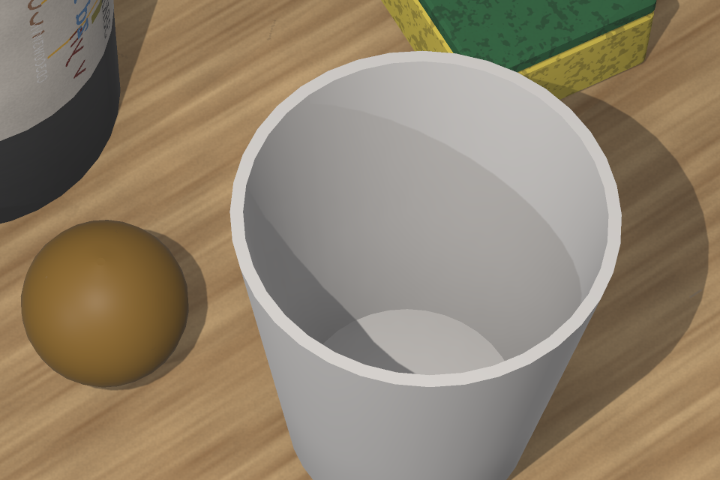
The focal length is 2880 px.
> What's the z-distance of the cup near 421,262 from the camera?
0.743 m.
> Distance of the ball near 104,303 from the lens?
0.716 m.
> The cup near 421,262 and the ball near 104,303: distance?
0.084 m.
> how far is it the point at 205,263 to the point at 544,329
0.102 m.
